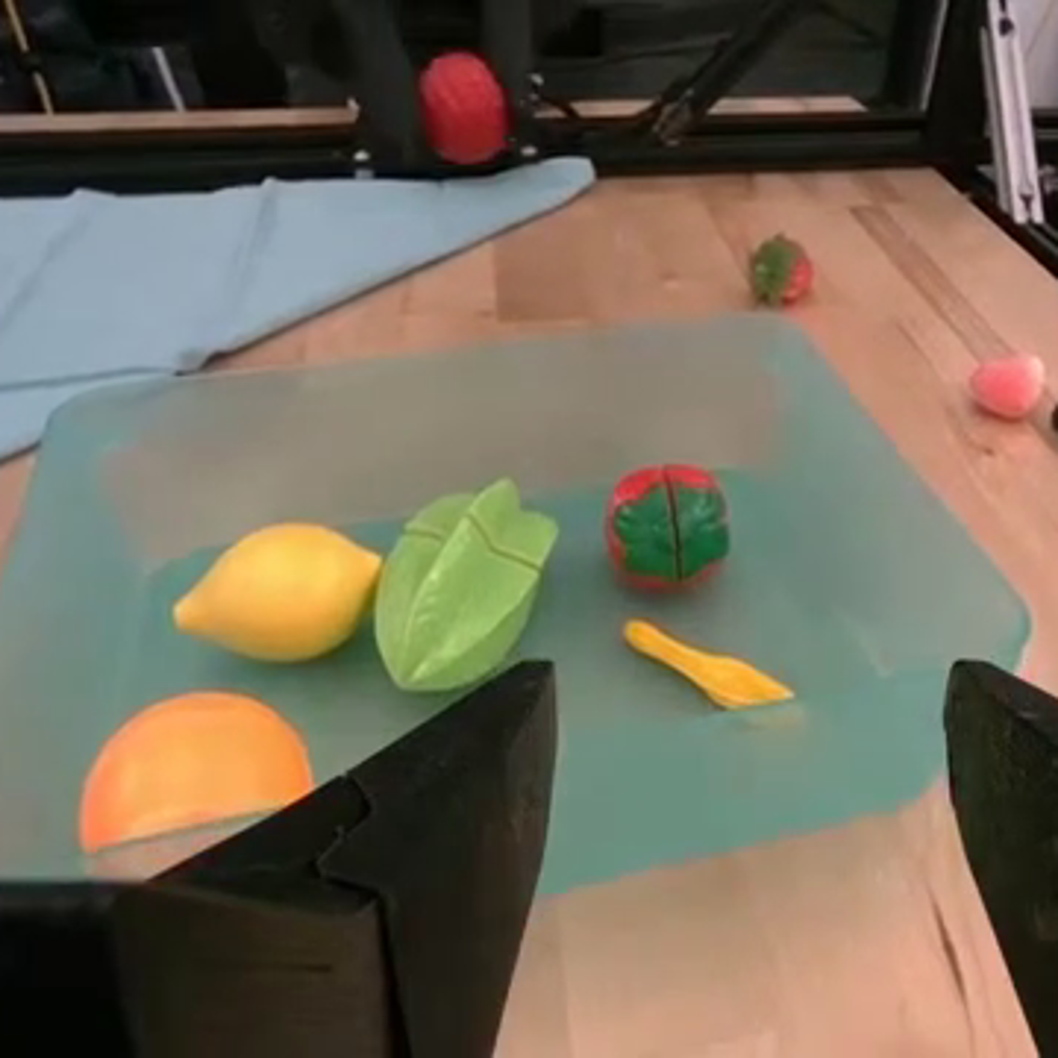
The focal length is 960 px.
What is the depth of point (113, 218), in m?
0.56
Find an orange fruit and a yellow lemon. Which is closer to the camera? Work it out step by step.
Orange fruit: at (201, 762), depth ≈ 21.7 cm
Yellow lemon: at (271, 603), depth ≈ 28.5 cm
Comparison: 21.7 < 28.5
Answer: orange fruit
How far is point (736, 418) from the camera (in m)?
0.39
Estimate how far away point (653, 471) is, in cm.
32.3
